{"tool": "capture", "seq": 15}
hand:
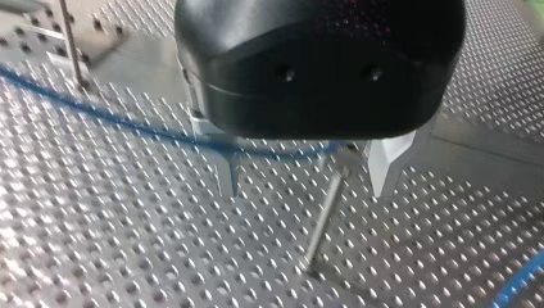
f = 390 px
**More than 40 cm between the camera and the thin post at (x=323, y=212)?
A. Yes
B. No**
B.

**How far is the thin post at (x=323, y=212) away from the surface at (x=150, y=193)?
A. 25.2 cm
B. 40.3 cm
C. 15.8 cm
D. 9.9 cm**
C.

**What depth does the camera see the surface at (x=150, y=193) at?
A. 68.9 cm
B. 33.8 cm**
B.

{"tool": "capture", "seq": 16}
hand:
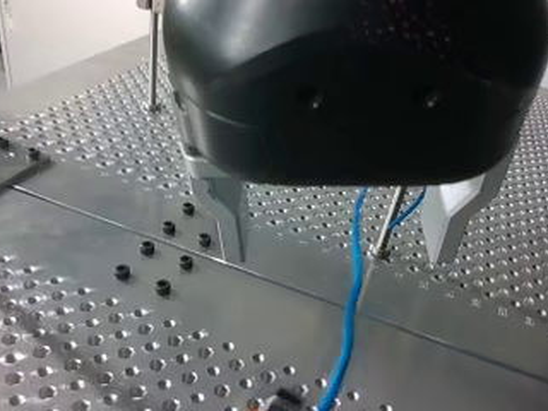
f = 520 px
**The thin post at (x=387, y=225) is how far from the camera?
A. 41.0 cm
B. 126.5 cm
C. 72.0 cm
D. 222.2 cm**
A.

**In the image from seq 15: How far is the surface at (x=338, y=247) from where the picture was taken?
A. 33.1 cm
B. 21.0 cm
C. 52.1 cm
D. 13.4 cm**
A.

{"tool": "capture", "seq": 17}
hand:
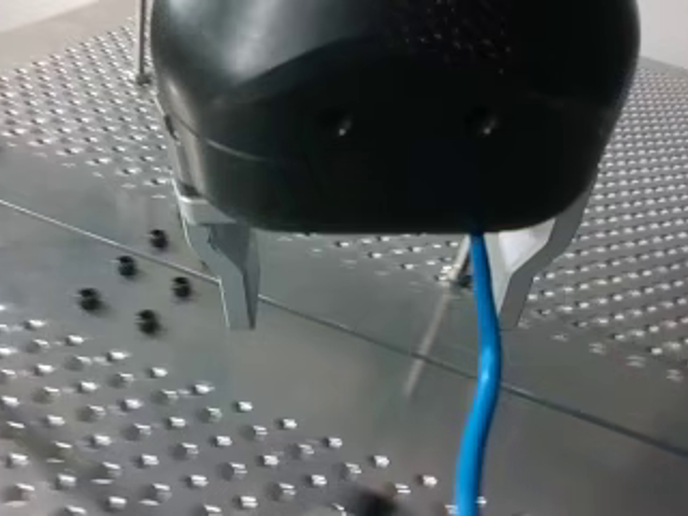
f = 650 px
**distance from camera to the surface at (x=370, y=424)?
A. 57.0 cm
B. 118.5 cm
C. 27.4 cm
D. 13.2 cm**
C.

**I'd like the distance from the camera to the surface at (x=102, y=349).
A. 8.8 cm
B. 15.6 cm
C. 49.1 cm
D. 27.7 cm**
D.

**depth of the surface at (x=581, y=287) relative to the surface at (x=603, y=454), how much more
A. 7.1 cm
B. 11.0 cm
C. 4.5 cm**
B.

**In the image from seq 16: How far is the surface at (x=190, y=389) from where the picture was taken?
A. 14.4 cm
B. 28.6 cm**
B.

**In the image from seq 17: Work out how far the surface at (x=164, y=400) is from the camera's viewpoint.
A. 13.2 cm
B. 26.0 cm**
B.

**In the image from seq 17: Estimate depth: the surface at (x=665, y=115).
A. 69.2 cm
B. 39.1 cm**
A.

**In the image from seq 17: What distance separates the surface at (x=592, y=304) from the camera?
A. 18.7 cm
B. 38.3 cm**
B.

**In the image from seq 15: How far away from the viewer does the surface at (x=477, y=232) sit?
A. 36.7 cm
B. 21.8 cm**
A.

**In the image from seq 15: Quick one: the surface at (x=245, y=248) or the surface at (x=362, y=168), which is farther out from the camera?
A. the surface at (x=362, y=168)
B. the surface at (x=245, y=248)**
A.

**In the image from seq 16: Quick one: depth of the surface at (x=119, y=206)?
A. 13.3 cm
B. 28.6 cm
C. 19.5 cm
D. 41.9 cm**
D.

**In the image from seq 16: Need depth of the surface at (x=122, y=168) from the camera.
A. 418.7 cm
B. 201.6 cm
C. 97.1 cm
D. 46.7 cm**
D.

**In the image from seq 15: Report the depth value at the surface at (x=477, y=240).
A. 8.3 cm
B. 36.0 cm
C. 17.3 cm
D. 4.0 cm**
B.

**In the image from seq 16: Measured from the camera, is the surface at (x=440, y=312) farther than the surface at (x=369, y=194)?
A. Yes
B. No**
B.

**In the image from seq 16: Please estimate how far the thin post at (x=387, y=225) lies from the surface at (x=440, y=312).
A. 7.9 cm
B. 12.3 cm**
A.

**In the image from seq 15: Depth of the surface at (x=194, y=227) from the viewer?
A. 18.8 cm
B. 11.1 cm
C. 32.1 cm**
C.

